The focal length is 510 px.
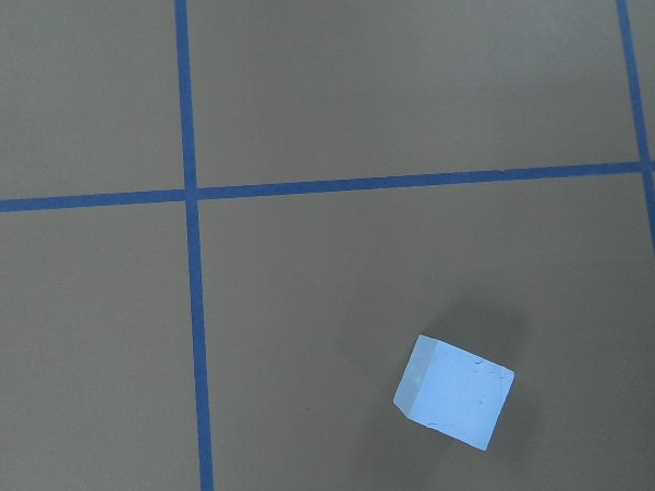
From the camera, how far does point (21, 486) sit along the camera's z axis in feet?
1.307

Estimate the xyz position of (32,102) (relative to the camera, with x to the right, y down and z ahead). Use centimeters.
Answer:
(-24.9, -12.0, 42.9)

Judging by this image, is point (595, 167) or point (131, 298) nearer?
point (131, 298)

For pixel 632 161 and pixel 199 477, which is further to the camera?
pixel 632 161

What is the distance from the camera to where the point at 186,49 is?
0.441 metres

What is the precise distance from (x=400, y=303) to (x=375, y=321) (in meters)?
0.027

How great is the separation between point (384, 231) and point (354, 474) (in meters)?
0.203

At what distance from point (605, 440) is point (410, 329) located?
0.632ft

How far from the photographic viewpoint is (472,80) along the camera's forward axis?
452 mm

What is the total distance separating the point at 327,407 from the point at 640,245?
0.310 metres

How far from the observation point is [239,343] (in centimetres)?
41.9

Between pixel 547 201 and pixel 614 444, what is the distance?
21.6 centimetres

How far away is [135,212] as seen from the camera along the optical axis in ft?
1.393

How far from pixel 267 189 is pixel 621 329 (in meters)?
0.331

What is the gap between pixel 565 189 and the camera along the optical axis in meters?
0.447

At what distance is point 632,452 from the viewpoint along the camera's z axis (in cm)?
42.7

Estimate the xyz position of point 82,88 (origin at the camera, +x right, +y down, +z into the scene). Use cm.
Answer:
(-20.8, -13.3, 43.2)

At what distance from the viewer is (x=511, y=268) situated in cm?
43.7

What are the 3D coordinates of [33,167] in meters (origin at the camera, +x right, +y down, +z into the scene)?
(-0.245, -0.065, 0.424)

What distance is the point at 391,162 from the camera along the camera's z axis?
1.446 feet
